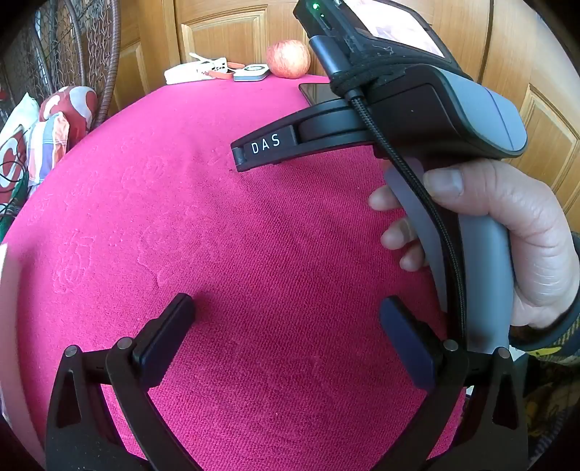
I'd like to know which is nearer the camera: the phone @ 315,92 or the surface at 193,233. surface at 193,233
how far is the phone @ 315,92 from the apple @ 289,58 in real life
(Unit: millimetres) Digits only. 113
Would the apple @ 289,58 be more than 600 mm from the camera in this shot? No
depth of the surface at 312,253
(Unit: millimetres) Digits only. 133
Say the depth of the surface at 348,161. (Unit: millimetres) Digits only. 189
What's the distance to the surface at 368,218 from the camera position (millimetres)? Digits only. 149
Measure how far the surface at 298,232 and the surface at 379,99 are from each other. (Unit: millimetres) Digits only. 95
what depth is the surface at 298,232 at
(Unit: millimetres) Digits only. 141
